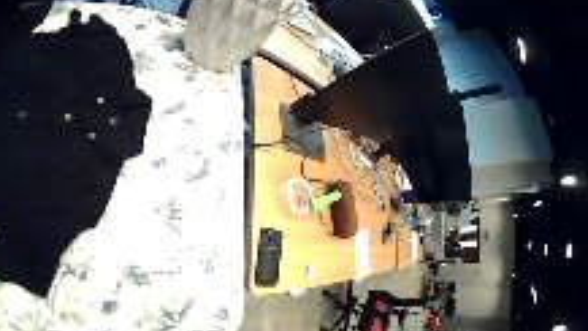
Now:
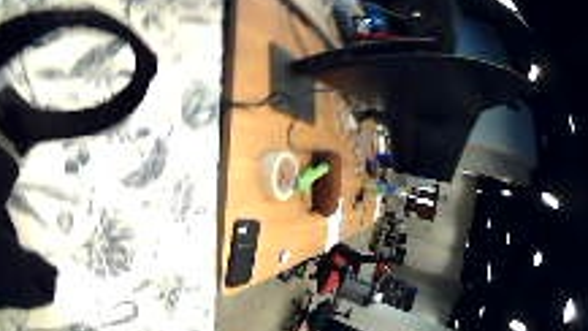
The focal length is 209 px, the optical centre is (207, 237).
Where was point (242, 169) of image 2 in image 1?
[264, 189]
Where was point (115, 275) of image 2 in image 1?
[168, 234]
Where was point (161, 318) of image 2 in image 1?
[198, 281]
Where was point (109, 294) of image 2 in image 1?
[162, 248]
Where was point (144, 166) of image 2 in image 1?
[195, 171]
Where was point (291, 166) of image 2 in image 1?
[305, 189]
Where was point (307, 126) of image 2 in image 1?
[319, 162]
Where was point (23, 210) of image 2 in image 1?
[122, 179]
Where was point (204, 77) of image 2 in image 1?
[232, 125]
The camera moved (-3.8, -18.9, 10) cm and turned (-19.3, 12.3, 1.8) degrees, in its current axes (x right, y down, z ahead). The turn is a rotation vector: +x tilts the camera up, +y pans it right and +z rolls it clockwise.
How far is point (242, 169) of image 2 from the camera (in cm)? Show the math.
Match in image 1: (264, 189)
Lens distortion: small
Without the rotation = (264, 189) rotated by (19.3, -12.3, -1.8) degrees = (219, 107)
Parallax in y = 107 - 169 = -62 px
Pixels from centre = 107 - 237 = -130 px
Depth = (focal length * move down - pixels from centre * move ahead) / parallax = (209 * (-18.9) - (-130) * 10) / (-62) = (-3950.1 - (-1300)) / (-62) = -2650.1 / (-62) = 42.7 cm
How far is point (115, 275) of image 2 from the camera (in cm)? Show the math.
Match in image 1: (168, 234)
Lens distortion: small
Without the rotation = (168, 234) rotated by (19.3, -12.3, -1.8) degrees = (113, 160)
Parallax in y = 160 - 275 = -115 px
Pixels from centre = 160 - 237 = -77 px
Depth = (focal length * move down - pixels from centre * move ahead) / parallax = (209 * (-18.9) - (-77) * 10) / (-115) = (-3950.1 - (-770)) / (-115) = -3180.1 / (-115) = 27.7 cm
